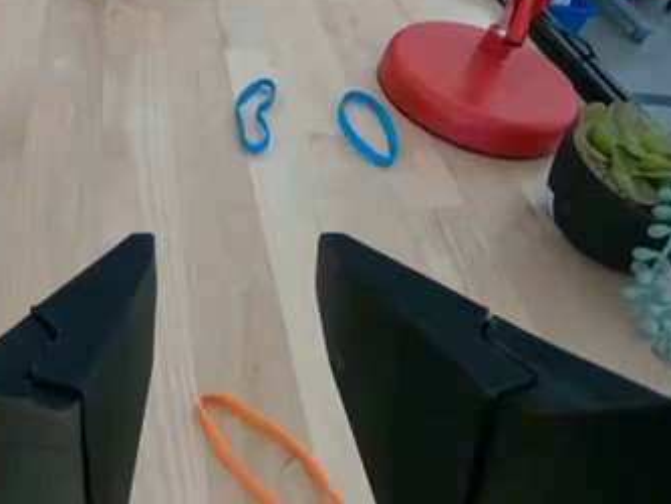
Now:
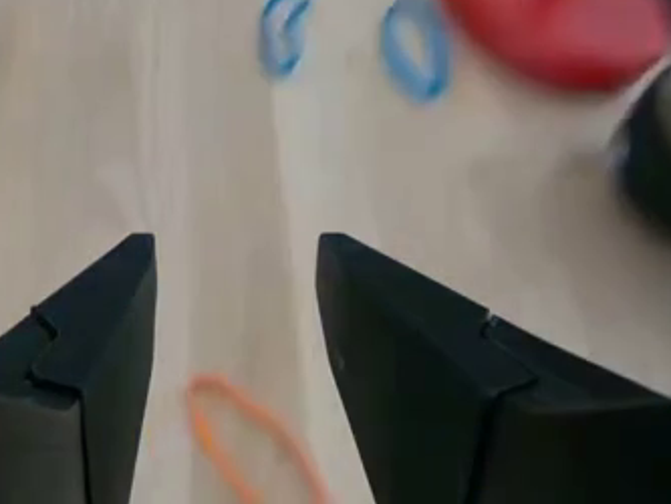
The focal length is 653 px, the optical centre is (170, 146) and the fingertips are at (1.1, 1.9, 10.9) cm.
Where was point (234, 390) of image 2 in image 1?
[241, 405]
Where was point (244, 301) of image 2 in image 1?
[241, 332]
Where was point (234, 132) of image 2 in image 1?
[219, 198]
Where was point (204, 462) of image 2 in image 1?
[221, 470]
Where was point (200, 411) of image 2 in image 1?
[212, 426]
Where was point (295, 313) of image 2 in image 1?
[289, 344]
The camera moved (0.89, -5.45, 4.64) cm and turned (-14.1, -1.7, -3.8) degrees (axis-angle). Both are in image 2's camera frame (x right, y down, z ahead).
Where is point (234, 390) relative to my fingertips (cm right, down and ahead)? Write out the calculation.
Match in image 1: (241, 405)
Lens distortion: small
Corrected for the turn = (241, 405) rotated by (14.1, 1.7, 3.8) degrees = (244, 237)
Disparity in y = 237 - 390 = -153 px
Pixels from centre = 237 - 146 = 91 px
Depth = (focal length * move down - pixels from centre * move ahead) / disparity = (653 * (-5.45) - 91 * 4.64) / (-153) = (-3558.85 - 422.24) / (-153) = -3981.09 / (-153) = 26.0 cm
Right of the camera = (x - centre x) * depth / focal length = (234 - 170) * 26.0 / 653 = 2.5 cm
Down from the camera = (y - centre y) * depth / focal length = (390 - 146) * 26.0 / 653 = 9.7 cm
Offset = (right, down, depth) - fingertips = (2.5, 9.7, 26.0) - (1.1, 1.9, 10.9) = (1.4, 7.8, 15.1) cm
Is that point where the fingertips would close? no
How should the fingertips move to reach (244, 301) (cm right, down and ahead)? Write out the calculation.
Match in image 1: (241, 332)
Lens distortion: small
Corrected for the turn = (241, 332) rotated by (14.1, 1.7, 3.8) degrees = (251, 172)
Disparity in y = 172 - 301 = -129 px
Pixels from centre = 172 - 146 = 26 px
Depth = (focal length * move down - pixels from centre * move ahead) / disparity = (653 * (-5.45) - 26 * 4.64) / (-129) = (-3558.85 - 120.64) / (-129) = -3679.49 / (-129) = 28.5 cm
Right of the camera = (x - centre x) * depth / focal length = (244 - 170) * 28.5 / 653 = 3.2 cm
Down from the camera = (y - centre y) * depth / focal length = (301 - 146) * 28.5 / 653 = 6.8 cm
Offset = (right, down, depth) - fingertips = (3.2, 6.8, 28.5) - (1.1, 1.9, 10.9) = (2.1, 4.9, 17.6) cm
Is that point where the fingertips would close? no
